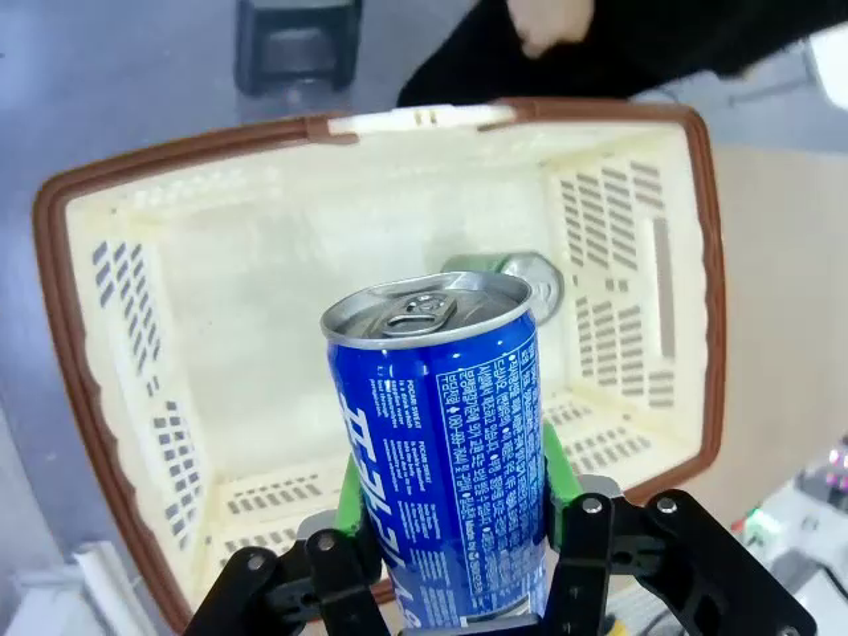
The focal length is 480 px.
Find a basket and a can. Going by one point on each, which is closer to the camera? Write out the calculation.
Basket: at (195, 257), depth ~ 35.9 cm
Can: at (433, 354), depth ~ 9.4 cm
Comparison: 9.4 < 35.9
Closer: can
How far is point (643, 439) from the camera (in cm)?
36.9
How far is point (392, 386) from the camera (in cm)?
9.6
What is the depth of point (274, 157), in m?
0.213
